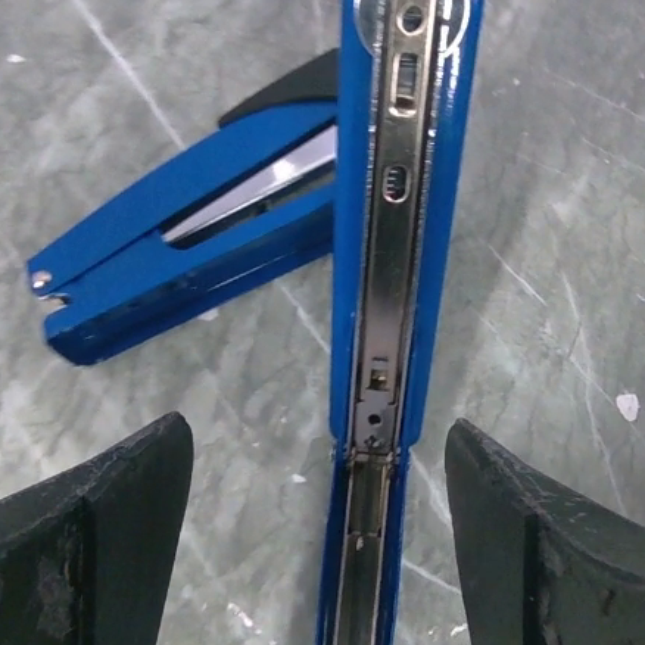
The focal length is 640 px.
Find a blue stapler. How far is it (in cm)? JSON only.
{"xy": [217, 224], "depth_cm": 21.6}
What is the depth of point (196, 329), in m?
0.231
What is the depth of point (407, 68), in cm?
14.2
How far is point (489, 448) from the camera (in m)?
0.121
